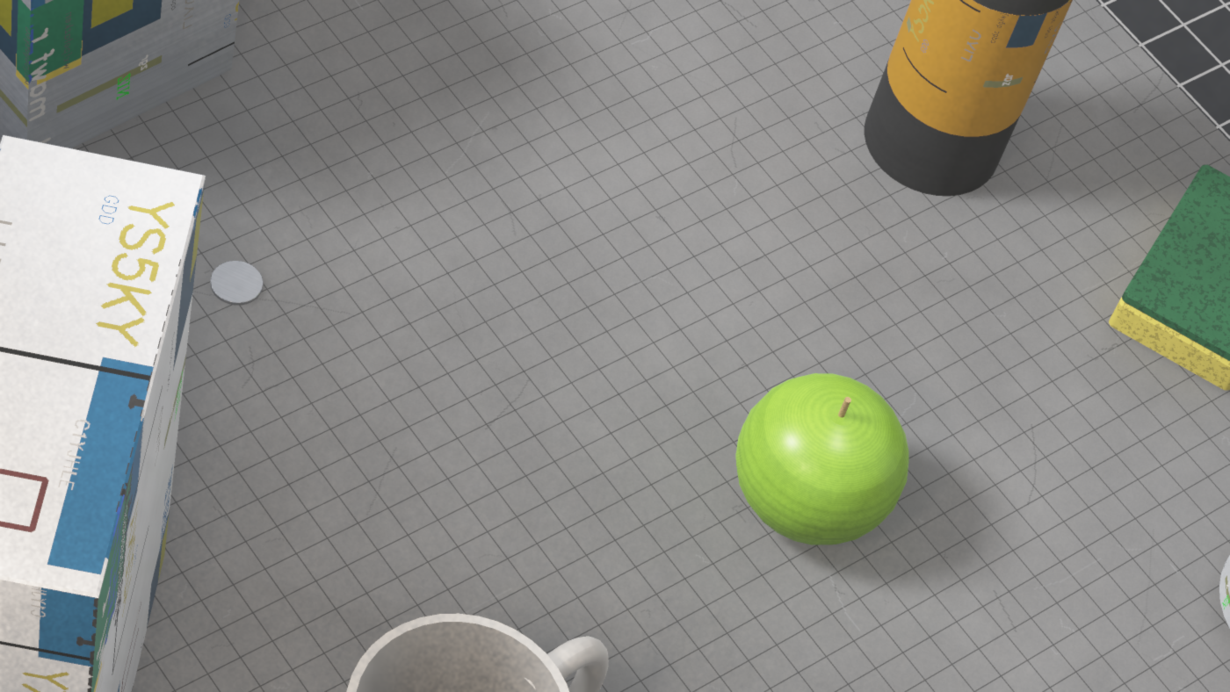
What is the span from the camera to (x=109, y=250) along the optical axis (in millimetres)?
872

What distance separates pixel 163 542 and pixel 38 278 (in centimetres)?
21.2

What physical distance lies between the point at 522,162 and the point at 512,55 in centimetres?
5.8

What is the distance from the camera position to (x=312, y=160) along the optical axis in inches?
47.00

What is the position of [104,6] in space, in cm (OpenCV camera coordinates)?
(-19.5, -12.9, 111.8)

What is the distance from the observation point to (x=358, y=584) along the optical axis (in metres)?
1.082

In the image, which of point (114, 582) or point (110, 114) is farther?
point (110, 114)

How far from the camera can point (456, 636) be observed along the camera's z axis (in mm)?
967

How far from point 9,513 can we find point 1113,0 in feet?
6.105

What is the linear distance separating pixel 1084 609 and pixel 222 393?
0.342 meters

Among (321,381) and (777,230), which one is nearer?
(321,381)

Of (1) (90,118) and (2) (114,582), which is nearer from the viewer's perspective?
(2) (114,582)

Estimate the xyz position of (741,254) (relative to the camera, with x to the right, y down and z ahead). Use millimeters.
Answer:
(52, -38, 1206)

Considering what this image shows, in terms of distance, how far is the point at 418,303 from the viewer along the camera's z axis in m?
1.162

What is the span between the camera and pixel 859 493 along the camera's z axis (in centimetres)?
108.7

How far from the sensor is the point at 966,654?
3.649 ft

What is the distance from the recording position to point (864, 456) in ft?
3.566

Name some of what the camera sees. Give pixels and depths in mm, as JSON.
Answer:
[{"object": "coin", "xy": [236, 283], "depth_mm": 1149}]
